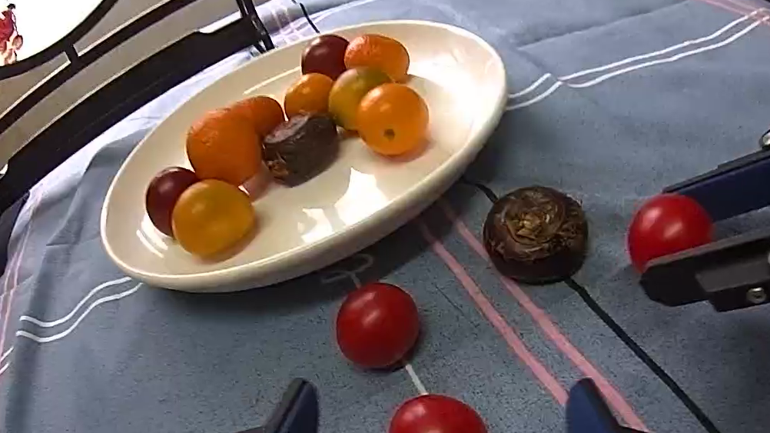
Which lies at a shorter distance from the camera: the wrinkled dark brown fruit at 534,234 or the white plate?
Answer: wrinkled dark brown fruit
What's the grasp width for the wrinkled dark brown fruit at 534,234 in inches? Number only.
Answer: 1.6
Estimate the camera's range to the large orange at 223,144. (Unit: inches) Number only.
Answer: 8.8
